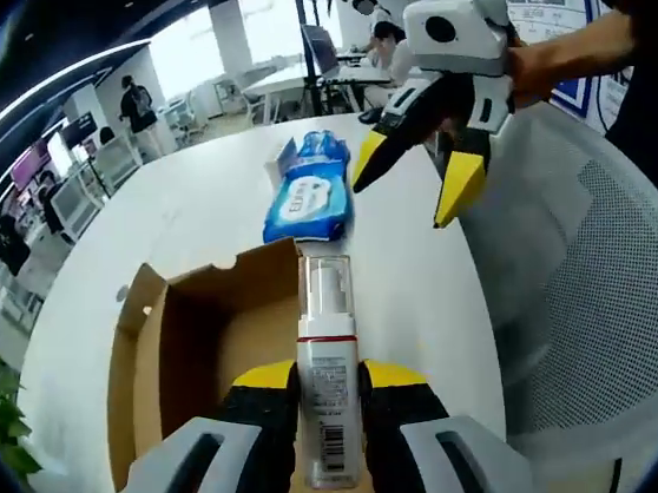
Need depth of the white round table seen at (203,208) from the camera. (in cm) around 48.7 centimeters
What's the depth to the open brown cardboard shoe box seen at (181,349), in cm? around 20.7 centimeters
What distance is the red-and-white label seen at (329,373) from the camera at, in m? around 0.098 meters
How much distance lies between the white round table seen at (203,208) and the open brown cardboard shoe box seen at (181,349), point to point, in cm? around 35.8 centimeters
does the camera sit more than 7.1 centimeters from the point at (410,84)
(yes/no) yes
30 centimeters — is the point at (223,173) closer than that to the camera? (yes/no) no
